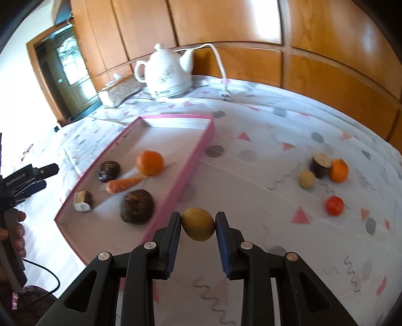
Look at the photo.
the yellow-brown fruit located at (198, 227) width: 0.024 meters.
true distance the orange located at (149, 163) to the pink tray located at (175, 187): 0.056 meters.
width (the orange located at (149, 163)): 0.042 meters.
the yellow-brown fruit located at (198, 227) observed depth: 0.108 meters.
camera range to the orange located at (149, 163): 0.208 meters.
